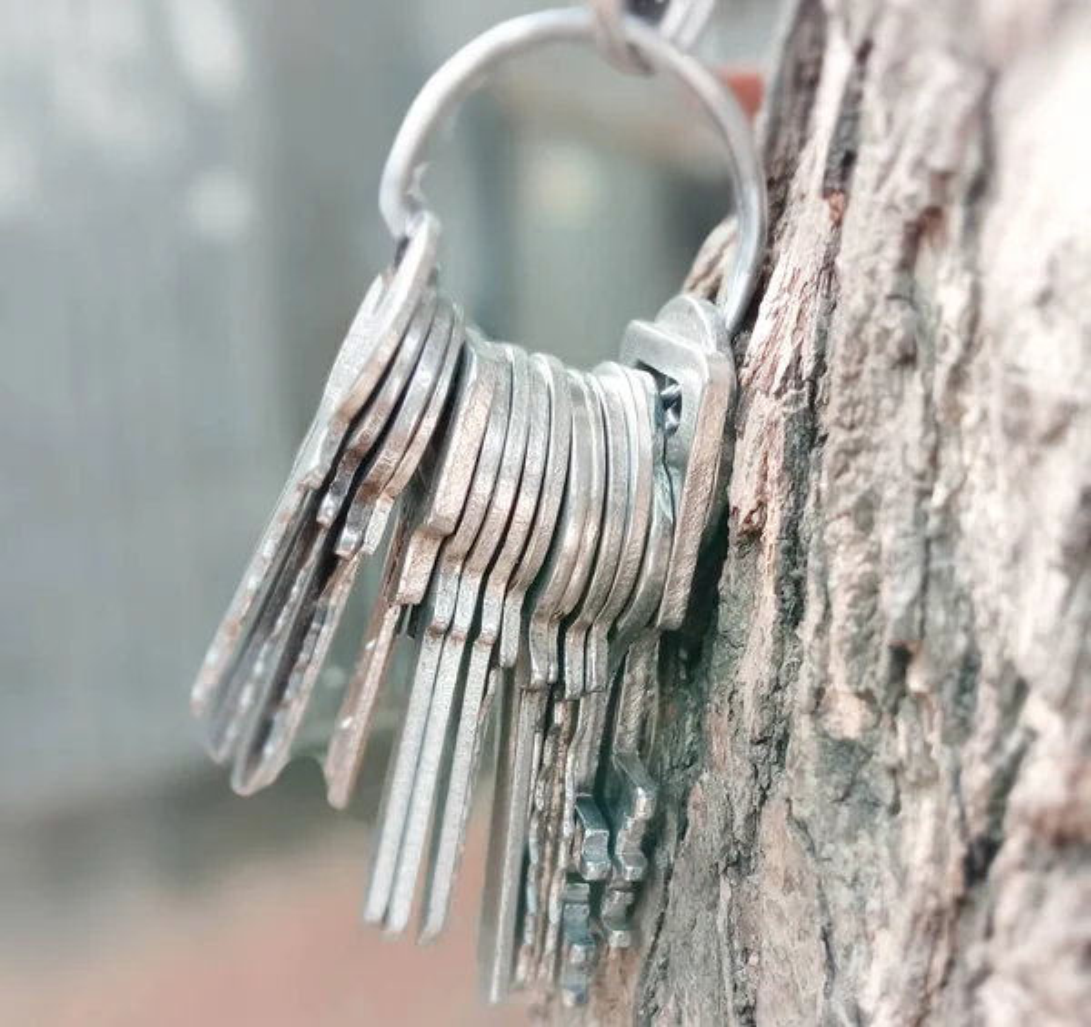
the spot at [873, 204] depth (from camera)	4.3 in
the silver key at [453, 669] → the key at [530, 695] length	0.3 in
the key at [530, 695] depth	5.1 in
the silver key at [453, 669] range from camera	5.0 in
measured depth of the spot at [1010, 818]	4.0 in
